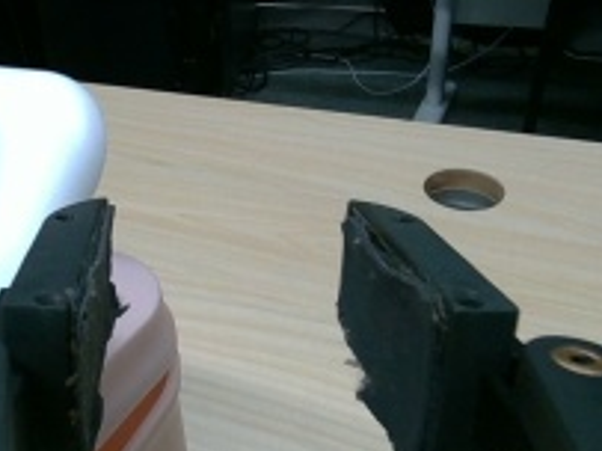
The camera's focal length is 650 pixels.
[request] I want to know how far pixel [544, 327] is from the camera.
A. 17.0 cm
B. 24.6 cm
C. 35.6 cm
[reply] C
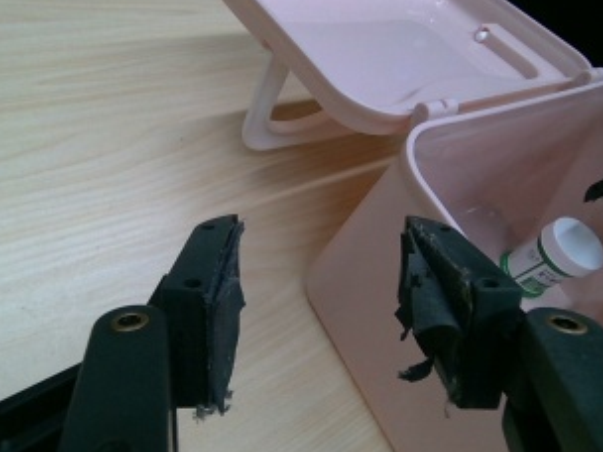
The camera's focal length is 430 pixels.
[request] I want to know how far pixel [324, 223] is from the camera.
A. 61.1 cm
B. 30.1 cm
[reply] B
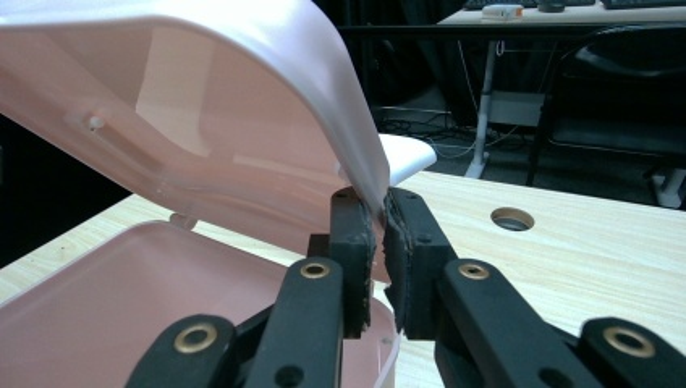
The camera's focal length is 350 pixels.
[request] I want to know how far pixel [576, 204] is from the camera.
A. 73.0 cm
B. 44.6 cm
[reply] B
